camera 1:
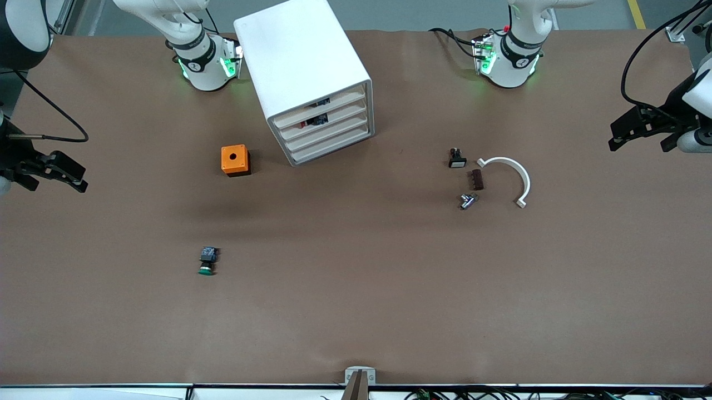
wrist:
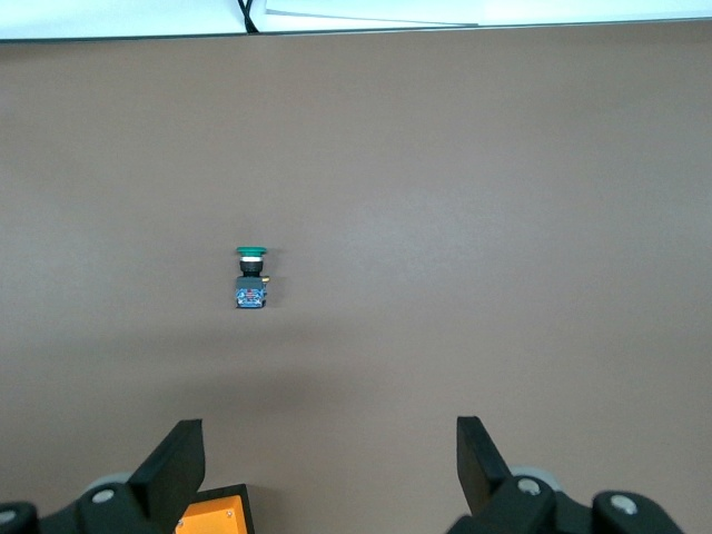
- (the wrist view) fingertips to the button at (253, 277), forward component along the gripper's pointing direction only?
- 38.7 centimetres
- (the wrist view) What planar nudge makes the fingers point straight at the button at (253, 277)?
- left 12.0 centimetres; up 0.4 centimetres
